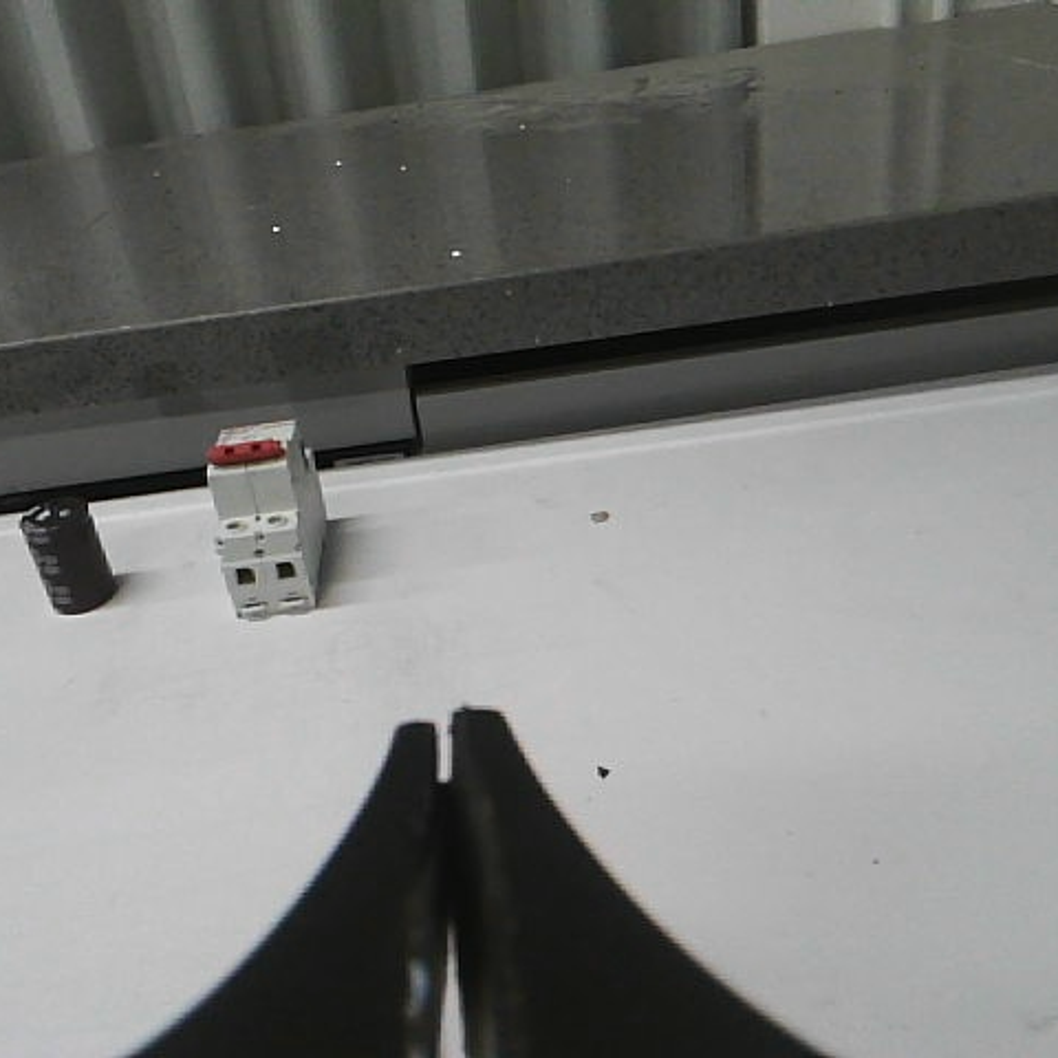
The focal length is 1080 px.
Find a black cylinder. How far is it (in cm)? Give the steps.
Location: (58, 527)
Edges: (48, 501), (89, 610)
Apparent size = sqrt((89 - 48)^2 + (610 - 501)^2) = 116 px
Actual size: about 5.3 cm
Depth = focal length * actual size / apparent size = 1080 * 5.3 / 116 = 49.3 cm
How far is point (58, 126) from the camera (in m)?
1.021
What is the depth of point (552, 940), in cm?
7.2
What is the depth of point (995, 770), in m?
0.337
